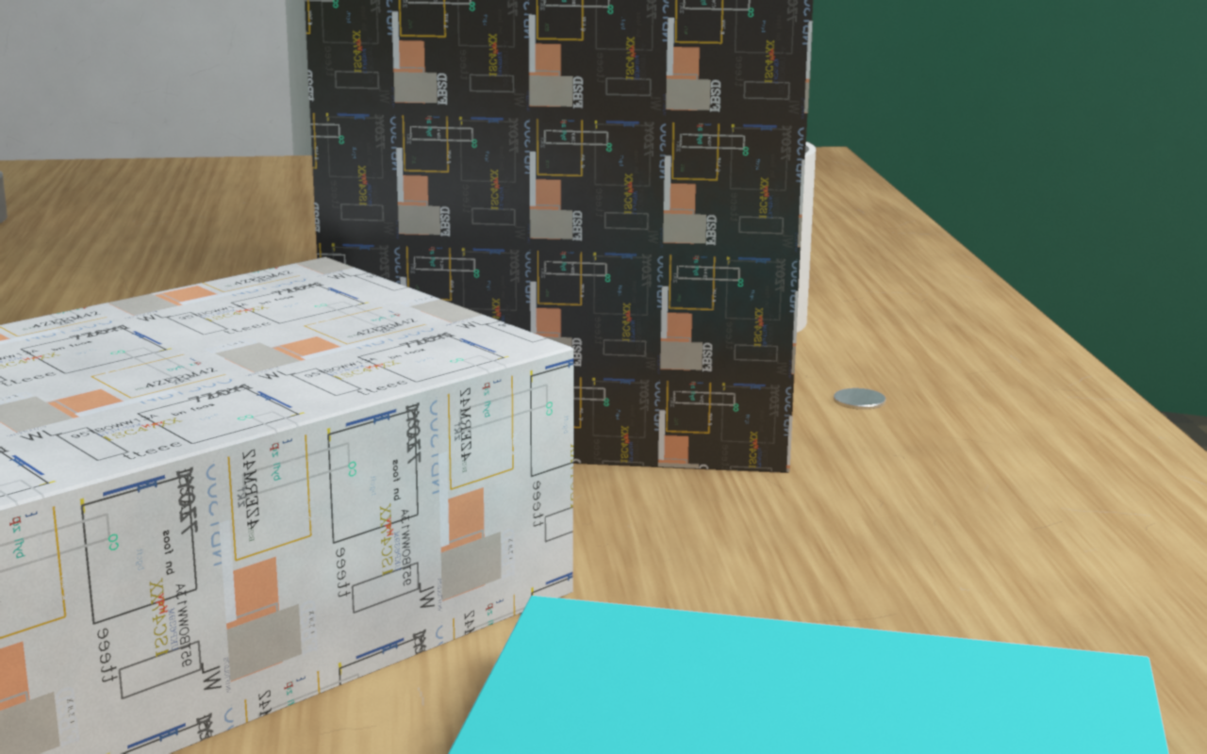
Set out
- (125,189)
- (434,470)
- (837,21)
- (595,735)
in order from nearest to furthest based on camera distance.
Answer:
(595,735) < (434,470) < (125,189) < (837,21)

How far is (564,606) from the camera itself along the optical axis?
1.814 feet

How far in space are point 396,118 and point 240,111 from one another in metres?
1.366

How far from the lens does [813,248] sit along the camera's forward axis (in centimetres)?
105.5

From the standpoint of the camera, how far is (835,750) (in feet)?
1.554

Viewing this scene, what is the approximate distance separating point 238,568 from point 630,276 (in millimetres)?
241

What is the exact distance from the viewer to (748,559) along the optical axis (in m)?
0.642

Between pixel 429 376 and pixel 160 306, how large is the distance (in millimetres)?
126

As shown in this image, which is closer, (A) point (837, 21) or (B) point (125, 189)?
(B) point (125, 189)

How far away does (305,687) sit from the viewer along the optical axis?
0.541 m

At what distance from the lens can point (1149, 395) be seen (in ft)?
11.328

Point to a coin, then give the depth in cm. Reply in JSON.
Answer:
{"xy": [859, 399], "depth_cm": 79.9}

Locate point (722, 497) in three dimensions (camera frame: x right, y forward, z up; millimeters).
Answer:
(48, 696, -49)

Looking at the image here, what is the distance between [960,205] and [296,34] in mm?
1705

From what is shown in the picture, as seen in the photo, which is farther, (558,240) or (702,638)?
(558,240)

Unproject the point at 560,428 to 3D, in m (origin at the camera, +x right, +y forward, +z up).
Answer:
(-0.015, 0.588, -0.018)

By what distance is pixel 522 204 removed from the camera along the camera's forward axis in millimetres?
691

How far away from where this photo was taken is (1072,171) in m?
3.361
